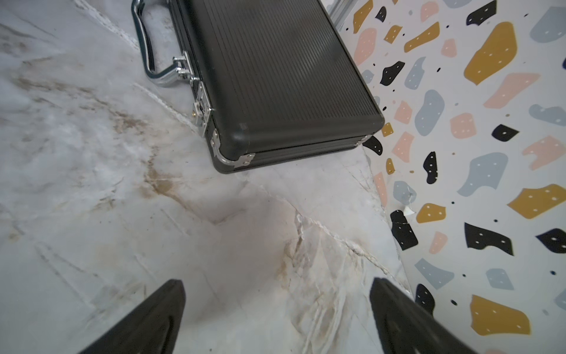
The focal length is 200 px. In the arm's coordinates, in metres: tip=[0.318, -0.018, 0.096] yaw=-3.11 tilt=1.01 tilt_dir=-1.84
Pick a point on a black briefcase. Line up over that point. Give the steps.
Black briefcase: pixel (286, 105)
Going straight down, the gripper lands at: (237, 287)
Gap right in the image ≈ 0.012 m
Gap up in the image ≈ 0.131 m
Image right, in the arm's axes = (cos(yaw), sin(yaw)) = (cos(-3.11), sin(-3.11)) = (-1.000, -0.032)
Image up, in the arm's axes = (-sin(yaw), cos(yaw)) = (0.032, -1.000)
Move = gap right × image right + gap up × image up = 0.012 × (-1.000, -0.032) + 0.131 × (0.032, -1.000) = (-0.008, -0.131) m
Target = tip + move = (0.318, -0.018) + (-0.008, -0.131) = (0.310, -0.149) m
Distance to move = √((-0.008)² + (-0.131)²) = 0.131 m
Lined up to begin with (within 0.02 m)? 0.131 ≥ 0.02, so no
